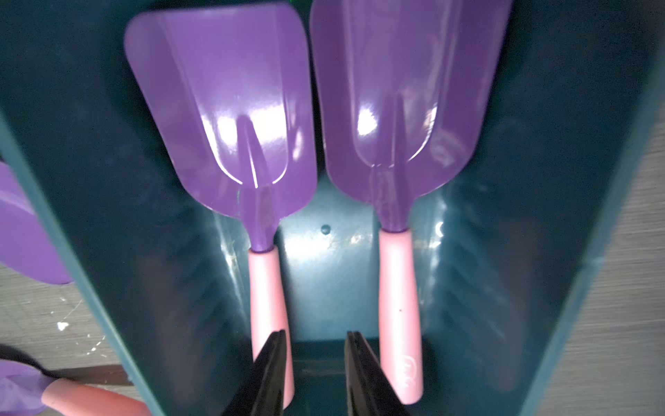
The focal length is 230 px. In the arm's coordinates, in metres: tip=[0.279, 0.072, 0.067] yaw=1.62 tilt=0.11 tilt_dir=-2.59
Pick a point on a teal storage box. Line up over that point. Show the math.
Teal storage box: pixel (495, 254)
Spot straight below the gripper: (326, 260)
Error right in the picture ≈ 0.081 m
Error up in the picture ≈ 0.023 m
Picture right, in the arm's axes = (cos(yaw), sin(yaw)) = (cos(1.62), sin(1.62)) = (-0.049, 0.999)
Picture up, in the arm's axes = (-sin(yaw), cos(yaw)) = (-0.999, -0.049)
Move = error right × picture right + error up × picture up = 0.081 × (-0.049, 0.999) + 0.023 × (-0.999, -0.049) = (-0.027, 0.080) m
New position = tip + move = (0.279, 0.072) + (-0.027, 0.080) = (0.252, 0.152) m
Distance to move = √((-0.027)² + 0.080²) = 0.084 m
Lined up already (within 0.02 m)? 0.084 ≥ 0.02, so no
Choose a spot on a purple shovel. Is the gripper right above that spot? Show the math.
Purple shovel: pixel (405, 58)
Spot straight below the gripper: (326, 260)
Error right in the picture ≈ 0.029 m
Error up in the picture ≈ 0.100 m
Picture right, in the arm's axes = (cos(yaw), sin(yaw)) = (cos(1.62), sin(1.62)) = (-0.049, 0.999)
Picture up, in the arm's axes = (-sin(yaw), cos(yaw)) = (-0.999, -0.049)
Move = error right × picture right + error up × picture up = 0.029 × (-0.049, 0.999) + 0.100 × (-0.999, -0.049) = (-0.101, 0.024) m
New position = tip + move = (0.279, 0.072) + (-0.101, 0.024) = (0.178, 0.096) m
Distance to move = √((-0.101)² + 0.024²) = 0.104 m
Lined up (within 0.02 m)? 0.104 ≥ 0.02, so no
